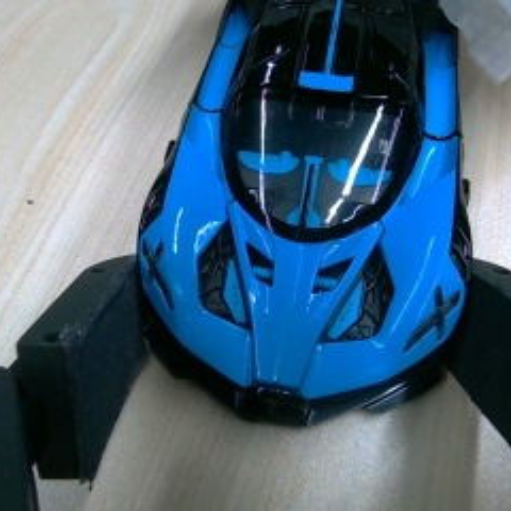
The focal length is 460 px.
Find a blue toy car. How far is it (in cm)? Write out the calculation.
Position in the image: (305, 231)
Opposite edges: (143, 211), (465, 211)
Size in the image = 465 - 143 = 322 px
True size ≈ 6.0 cm
Depth = focal length · true size / size in the image = 460 · 6.0 / 322 = 8.6 cm
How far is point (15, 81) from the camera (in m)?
0.149
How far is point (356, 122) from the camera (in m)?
0.090
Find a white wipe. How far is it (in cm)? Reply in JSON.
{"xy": [505, 26], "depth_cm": 10.8}
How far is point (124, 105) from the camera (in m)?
0.143
